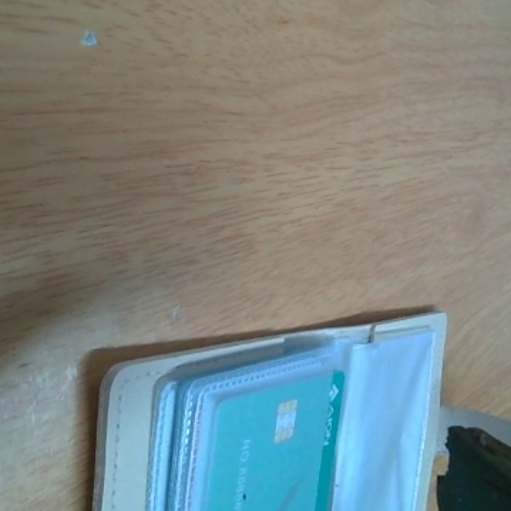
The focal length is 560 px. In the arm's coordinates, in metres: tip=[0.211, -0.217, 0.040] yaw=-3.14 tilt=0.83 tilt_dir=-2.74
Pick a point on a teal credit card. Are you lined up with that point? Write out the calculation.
Teal credit card: pixel (268, 484)
Spot straight below the gripper: (116, 405)
Gap right in the image: about 0.042 m
Gap up in the image: about -0.033 m
Image right, in the arm's axes = (cos(yaw), sin(yaw)) = (cos(-3.14), sin(-3.14)) = (-1.000, -0.002)
Image up, in the arm's axes = (-sin(yaw), cos(yaw)) = (0.002, -1.000)
Move = gap right * image right + gap up * image up = 0.042 * (-1.000, -0.002) + (-0.033) * (0.002, -1.000) = (-0.042, 0.033) m
Target = tip + move = (0.211, -0.217) + (-0.042, 0.033) = (0.169, -0.184) m
Distance to move = sqrt((-0.042)^2 + 0.033^2) = 0.053 m
Lined up (within 0.02 m)? 0.053 >= 0.02, so no
